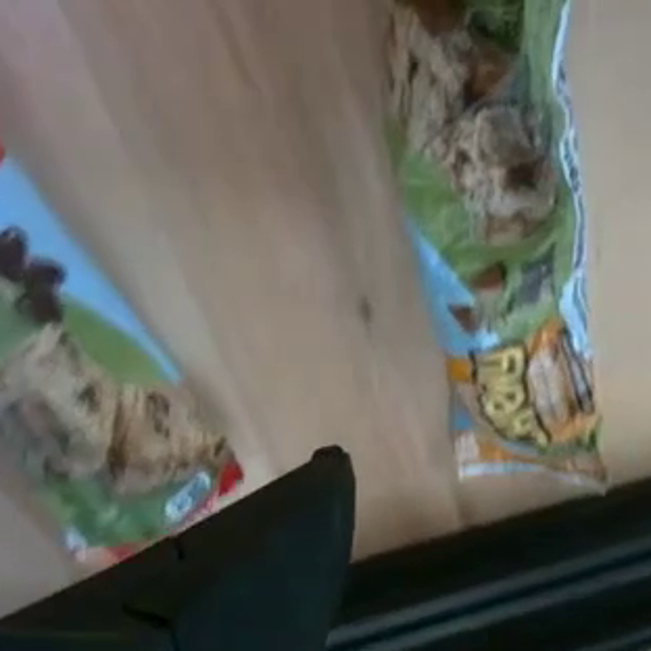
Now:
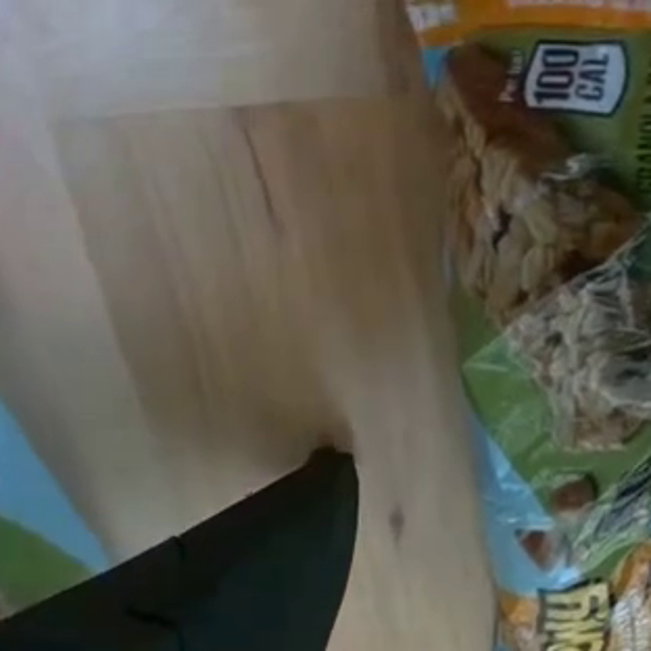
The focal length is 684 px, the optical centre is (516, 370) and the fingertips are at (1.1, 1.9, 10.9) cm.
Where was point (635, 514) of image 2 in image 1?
[541, 294]
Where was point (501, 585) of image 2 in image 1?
[446, 353]
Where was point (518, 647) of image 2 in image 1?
[464, 403]
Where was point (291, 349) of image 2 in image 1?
[260, 162]
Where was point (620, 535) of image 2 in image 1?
[531, 310]
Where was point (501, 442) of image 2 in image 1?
[430, 238]
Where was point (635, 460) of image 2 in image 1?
[534, 250]
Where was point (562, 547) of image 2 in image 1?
[483, 318]
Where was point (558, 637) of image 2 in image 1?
[489, 389]
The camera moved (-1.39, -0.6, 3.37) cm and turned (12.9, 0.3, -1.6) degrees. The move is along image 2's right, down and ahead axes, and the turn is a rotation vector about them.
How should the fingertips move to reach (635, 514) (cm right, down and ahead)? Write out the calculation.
Match in image 1: (541, 294)
Lens distortion: small
With the camera's turn undone = (541, 294) rotated by (-12.9, -0.3, 1.6) degrees = (537, 449)
Parallax in x = 537 − 635 = -98 px
Pixels from centre = 537 − 516 = 21 px
Depth = (focal length × move right − pixels from centre × move ahead) ÷ parallax = (684 × (-1.39) − 21 × 3.37) ÷ (-98) = (-950.76 − 70.77) ÷ (-98) = -1021.53 ÷ (-98) = 10.4 cm
Right of the camera = (x − centre x) × depth ÷ focal length = (635 − 516) × 10.4 ÷ 684 = 1.8 cm
Down from the camera = (y − centre y) × depth ÷ focal length = (514 − 370) × 10.4 ÷ 684 = 2.2 cm
Offset = (right, down, depth) − fingertips = (1.8, 2.2, 10.4) − (1.1, 1.9, 10.9) = (0.7, 0.3, -0.5) cm
Between the fingers? yes
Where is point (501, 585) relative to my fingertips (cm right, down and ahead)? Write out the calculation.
Match in image 1: (446, 353)
Lens distortion: small
With the camera's turn undone = (446, 353) rotated by (-12.9, -0.3, 1.6) degrees = (439, 507)
Parallax in y = 507 − 585 = -78 px
Pixels from centre = 507 − 370 = 137 px
Depth = (focal length × move down − pixels from centre × move ahead) ÷ parallax = (684 × (-0.6) − 137 × 3.37) ÷ (-78) = (-410.4 − 461.69) ÷ (-78) = -872.09 ÷ (-78) = 11.2 cm
Right of the camera = (x − centre x) × depth ÷ focal length = (501 − 516) × 11.2 ÷ 684 = -0.2 cm
Down from the camera = (y − centre y) × depth ÷ focal length = (585 − 370) × 11.2 ÷ 684 = 3.5 cm
Offset = (right, down, depth) − fingertips = (-0.2, 3.5, 11.2) − (1.1, 1.9, 10.9) = (-1.3, 1.6, 0.3) cm
Between the fingers? maybe
